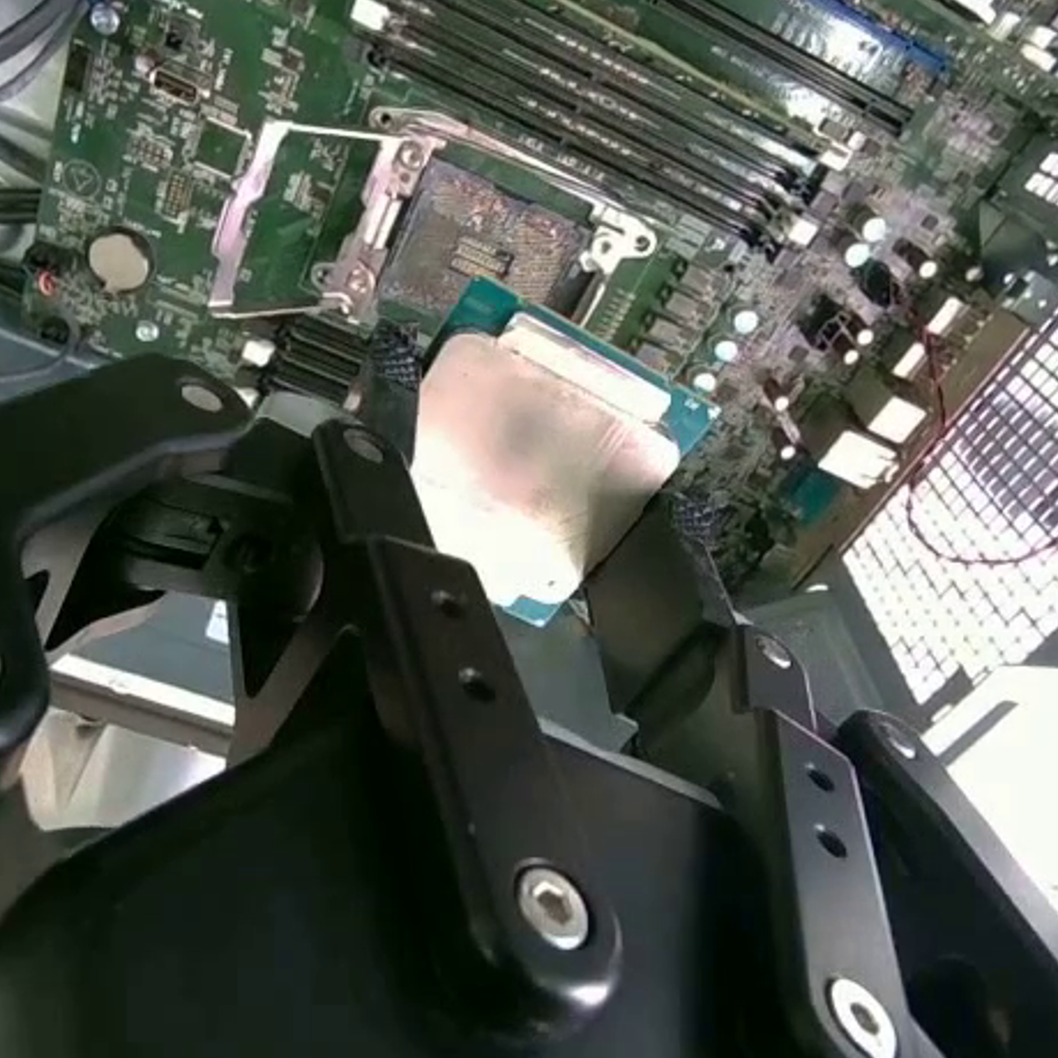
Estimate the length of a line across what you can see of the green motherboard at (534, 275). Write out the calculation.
Actual span ≈ 31.4 cm
Endpoints: (38, 275), (978, 275)
Span in the image = 978 − 38 = 940 px
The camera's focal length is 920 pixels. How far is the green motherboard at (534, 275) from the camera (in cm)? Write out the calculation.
Depth = focal length × actual span ÷ span in the image = 920 × 31.4 ÷ 940 = 30.7 cm
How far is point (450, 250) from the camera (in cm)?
30.9
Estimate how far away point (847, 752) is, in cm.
11.1
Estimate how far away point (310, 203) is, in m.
0.304
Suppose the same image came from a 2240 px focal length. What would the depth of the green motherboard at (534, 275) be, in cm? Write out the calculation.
Depth = focal length × actual span ÷ span in the image = 2240 × 31.4 ÷ 940 = 74.8 cm
